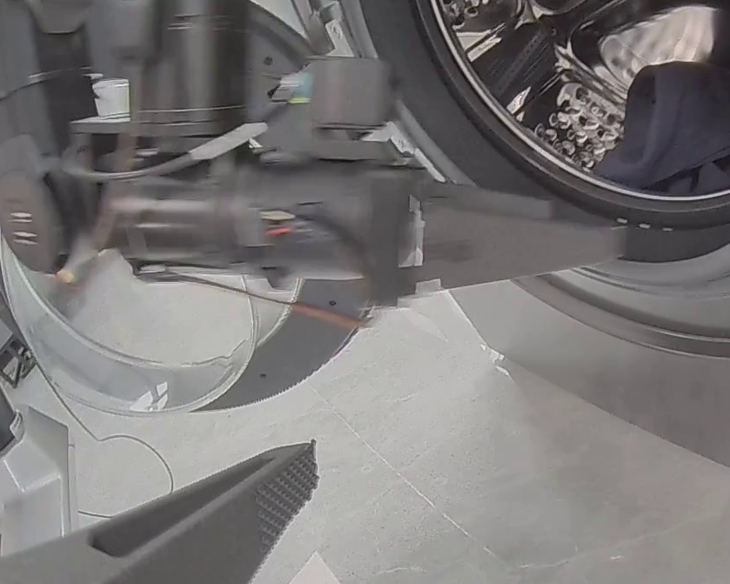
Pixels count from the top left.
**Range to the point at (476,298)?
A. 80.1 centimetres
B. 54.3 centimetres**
B

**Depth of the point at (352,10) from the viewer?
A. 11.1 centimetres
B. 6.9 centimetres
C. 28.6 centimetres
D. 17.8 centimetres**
C

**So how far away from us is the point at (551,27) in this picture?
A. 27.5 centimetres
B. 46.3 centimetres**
B

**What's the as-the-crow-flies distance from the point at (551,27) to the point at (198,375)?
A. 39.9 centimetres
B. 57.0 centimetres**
B

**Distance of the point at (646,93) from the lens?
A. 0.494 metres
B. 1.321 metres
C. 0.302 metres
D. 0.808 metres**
C

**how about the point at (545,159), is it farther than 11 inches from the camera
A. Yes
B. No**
A

